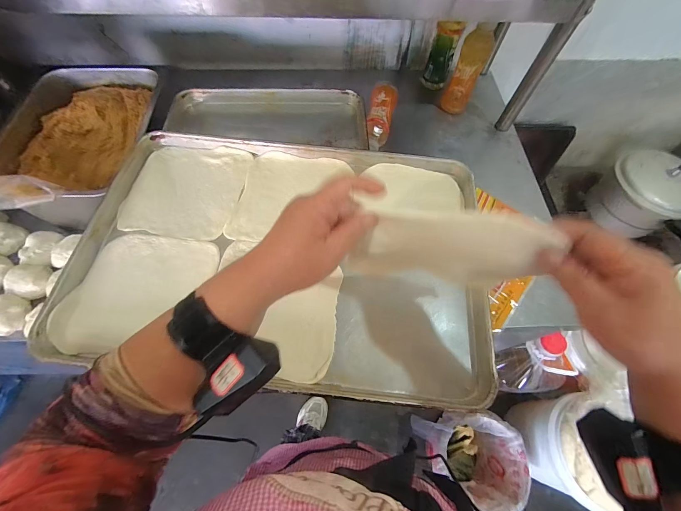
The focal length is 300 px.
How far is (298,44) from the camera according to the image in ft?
2.843

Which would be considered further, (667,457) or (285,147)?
(285,147)

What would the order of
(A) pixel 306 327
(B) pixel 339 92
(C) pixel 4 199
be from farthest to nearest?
1. (B) pixel 339 92
2. (C) pixel 4 199
3. (A) pixel 306 327

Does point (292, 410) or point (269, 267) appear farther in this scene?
point (292, 410)

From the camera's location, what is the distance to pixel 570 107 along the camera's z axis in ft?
3.455

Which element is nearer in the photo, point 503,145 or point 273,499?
point 273,499

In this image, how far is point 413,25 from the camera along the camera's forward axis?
2.686 feet

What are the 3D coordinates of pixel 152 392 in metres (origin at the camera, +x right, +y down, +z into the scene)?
(-0.145, 0.105, 0.228)

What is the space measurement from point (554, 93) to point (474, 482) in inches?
54.15

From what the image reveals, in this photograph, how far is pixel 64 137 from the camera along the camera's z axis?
2.014ft

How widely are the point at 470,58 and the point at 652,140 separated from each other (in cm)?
105.9

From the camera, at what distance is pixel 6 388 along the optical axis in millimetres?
1137

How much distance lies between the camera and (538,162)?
1.171 m

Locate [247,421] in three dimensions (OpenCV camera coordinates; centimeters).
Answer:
(-33.5, 59.5, 106.4)

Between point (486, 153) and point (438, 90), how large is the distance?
0.263 meters

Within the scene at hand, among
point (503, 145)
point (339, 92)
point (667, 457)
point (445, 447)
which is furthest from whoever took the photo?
point (445, 447)

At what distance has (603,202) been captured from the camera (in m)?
1.100

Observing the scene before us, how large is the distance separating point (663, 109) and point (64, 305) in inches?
70.68

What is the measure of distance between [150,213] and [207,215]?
9.8 cm

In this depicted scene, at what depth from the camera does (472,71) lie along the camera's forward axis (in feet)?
2.365

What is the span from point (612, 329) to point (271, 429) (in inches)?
46.31

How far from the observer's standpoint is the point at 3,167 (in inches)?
21.48

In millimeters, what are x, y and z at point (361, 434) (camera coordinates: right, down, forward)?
(83, 718, 1189)
